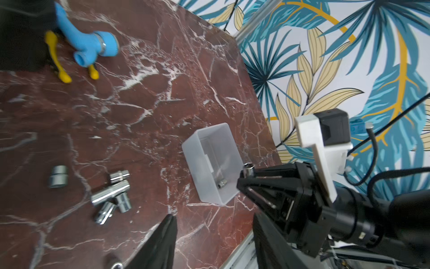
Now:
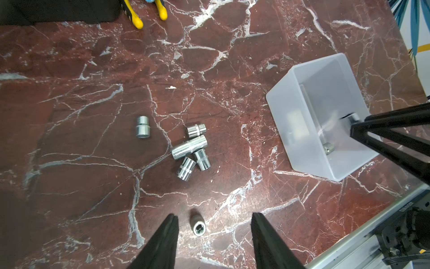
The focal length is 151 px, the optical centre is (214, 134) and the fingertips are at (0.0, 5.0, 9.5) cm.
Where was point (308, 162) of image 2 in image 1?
[209, 194]
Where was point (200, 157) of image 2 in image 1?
[121, 200]
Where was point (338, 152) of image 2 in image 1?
[230, 184]
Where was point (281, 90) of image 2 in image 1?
[190, 143]
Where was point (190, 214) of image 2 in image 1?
[106, 260]
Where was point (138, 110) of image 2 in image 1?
[54, 159]
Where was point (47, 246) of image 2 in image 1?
out of view
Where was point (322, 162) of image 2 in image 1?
[215, 194]
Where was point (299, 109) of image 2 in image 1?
[202, 157]
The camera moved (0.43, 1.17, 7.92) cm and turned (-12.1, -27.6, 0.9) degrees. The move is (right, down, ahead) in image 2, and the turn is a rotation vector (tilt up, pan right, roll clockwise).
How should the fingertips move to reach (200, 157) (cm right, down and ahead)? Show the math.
Same point in image 1: (121, 200)
Lens distortion: small
Corrected for the turn = (121, 200) rotated by (12.1, 27.6, -0.9) degrees = (207, 159)
Parallax in x = 207 - 200 = 7 px, too small to triangulate
Depth by eye ~ 19.9 cm
Right of the camera = (x - centre x) * depth / focal length = (200 - 214) * 19.9 / 151 = -1.8 cm
Down from the camera = (y - centre y) * depth / focal length = (157 - 134) * 19.9 / 151 = 3.0 cm
Offset = (right, down, depth) - fingertips = (-1.8, 3.0, 19.9) - (0.0, 5.0, 9.5) = (-1.8, -2.0, 10.4) cm
Would the fingertips close on that exact spot? no
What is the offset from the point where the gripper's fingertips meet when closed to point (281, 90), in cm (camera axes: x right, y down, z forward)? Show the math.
Same point in image 1: (190, 143)
Lens distortion: small, but non-square pixels can throw off triangulation
Depth by eye ~ 21.6 cm
Right of the camera ~ 9.7 cm
Down from the camera ~ -5.9 cm
Offset = (right, down, depth) - fingertips = (9.7, -5.9, 21.6) - (0.0, 5.0, 9.5) = (9.7, -10.9, 12.1) cm
Would the fingertips close on that exact spot? no
